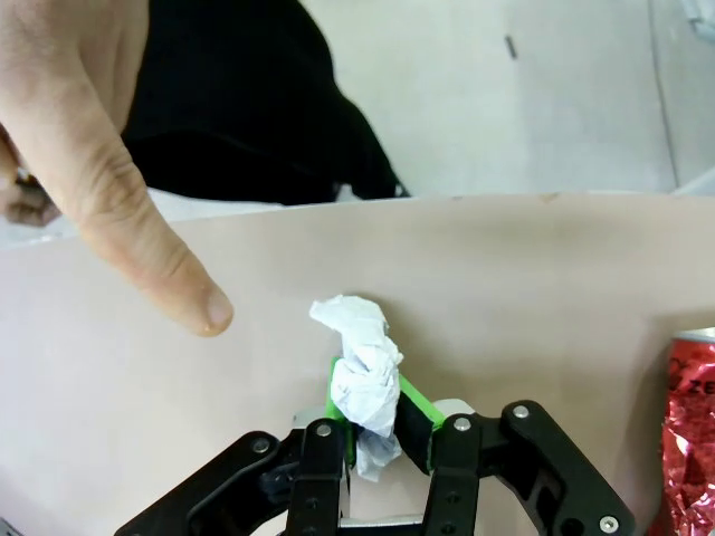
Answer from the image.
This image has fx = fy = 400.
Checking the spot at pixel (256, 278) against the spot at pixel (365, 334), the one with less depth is the spot at pixel (365, 334).
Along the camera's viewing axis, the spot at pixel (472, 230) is 14.8 centimeters out.
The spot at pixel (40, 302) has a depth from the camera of 22.1 centimeters.
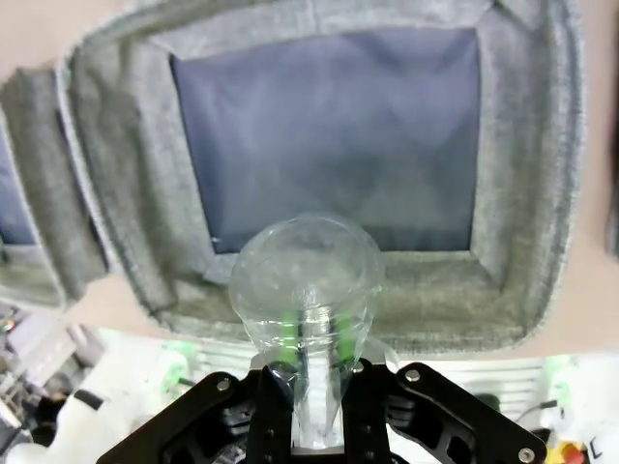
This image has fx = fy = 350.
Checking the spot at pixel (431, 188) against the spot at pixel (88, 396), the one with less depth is the spot at pixel (431, 188).
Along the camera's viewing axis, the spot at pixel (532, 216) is 18.6 centimeters out.
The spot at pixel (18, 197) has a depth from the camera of 32.5 centimeters.
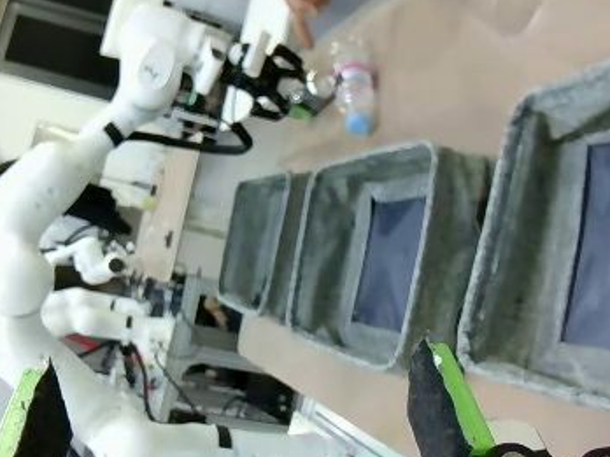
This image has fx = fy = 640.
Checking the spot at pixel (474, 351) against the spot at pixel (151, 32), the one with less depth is the spot at pixel (474, 351).
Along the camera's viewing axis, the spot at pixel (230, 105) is 111.5 centimeters out.
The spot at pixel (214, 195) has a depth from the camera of 332.8 centimeters.
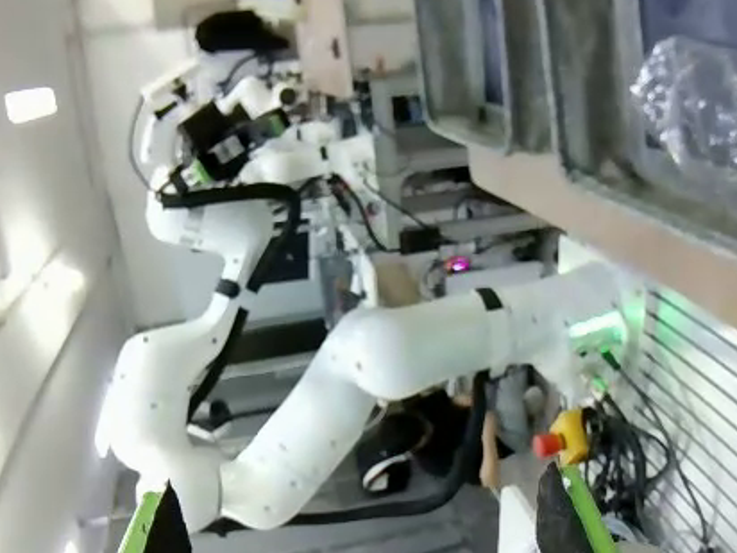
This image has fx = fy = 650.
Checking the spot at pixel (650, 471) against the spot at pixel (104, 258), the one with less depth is the spot at pixel (650, 471).
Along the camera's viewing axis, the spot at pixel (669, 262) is 53.8 centimeters out.
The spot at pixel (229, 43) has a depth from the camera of 513.4 centimeters.
